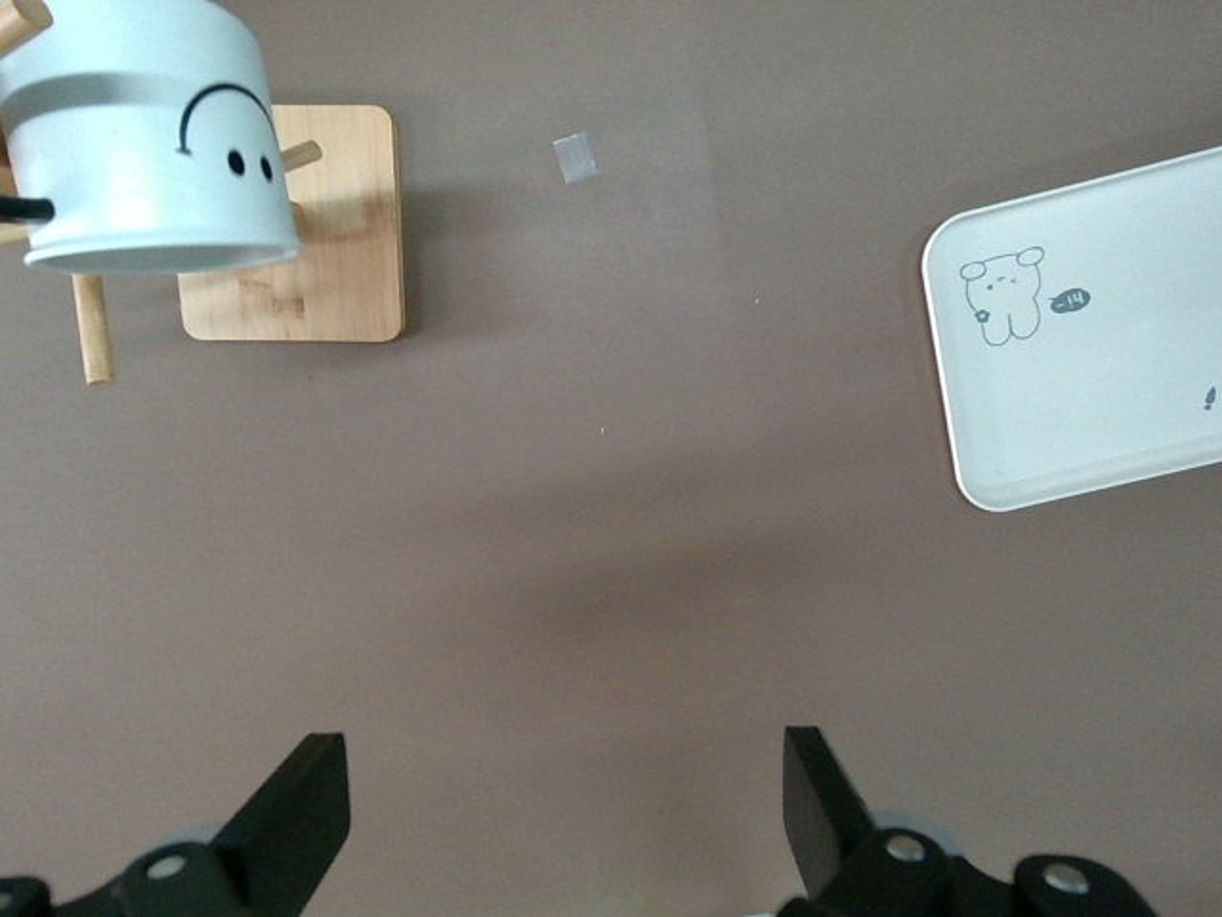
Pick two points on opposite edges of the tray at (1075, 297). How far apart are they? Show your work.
True size ~ 21.7 cm
Edges: (1060, 190), (1127, 482)
Size in the image = sqrt((1127 - 1060)**2 + (482 - 190)**2) = 300 px
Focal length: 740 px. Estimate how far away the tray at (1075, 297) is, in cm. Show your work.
Depth = focal length * true size / size in the image = 740 * 21.7 / 300 = 53.5 cm
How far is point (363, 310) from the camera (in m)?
0.52
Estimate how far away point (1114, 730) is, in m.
0.58
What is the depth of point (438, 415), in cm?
54.6
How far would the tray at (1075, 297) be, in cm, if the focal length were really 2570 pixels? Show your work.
Depth = focal length * true size / size in the image = 2570 * 21.7 / 300 = 185.9 cm
